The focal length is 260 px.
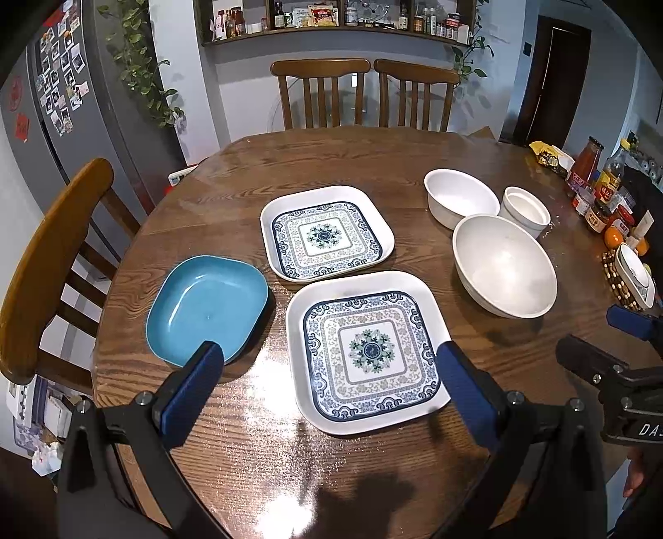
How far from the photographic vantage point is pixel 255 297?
0.254 meters

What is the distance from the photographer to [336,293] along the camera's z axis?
0.258 m

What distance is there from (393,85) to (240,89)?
788 millimetres

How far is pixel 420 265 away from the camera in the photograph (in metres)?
0.291

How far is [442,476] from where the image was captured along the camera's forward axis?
151 mm

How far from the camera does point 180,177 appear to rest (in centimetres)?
97.2

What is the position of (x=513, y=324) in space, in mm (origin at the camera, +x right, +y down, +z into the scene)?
(210, 63, 238)

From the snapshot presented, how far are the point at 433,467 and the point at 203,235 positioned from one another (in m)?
0.388

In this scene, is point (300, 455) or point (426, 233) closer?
point (300, 455)

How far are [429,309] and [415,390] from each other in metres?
0.085

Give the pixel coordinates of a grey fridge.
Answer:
(62, 108)

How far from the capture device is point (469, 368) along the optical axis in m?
0.082

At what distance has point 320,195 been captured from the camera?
347mm

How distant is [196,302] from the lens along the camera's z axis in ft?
0.837

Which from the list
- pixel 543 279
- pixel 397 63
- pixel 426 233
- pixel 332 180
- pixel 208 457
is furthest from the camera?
pixel 397 63

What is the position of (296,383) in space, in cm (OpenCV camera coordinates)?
(-3.1, 9.5, 19.7)

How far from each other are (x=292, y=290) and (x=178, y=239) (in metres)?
0.205

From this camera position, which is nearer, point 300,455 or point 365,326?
point 300,455
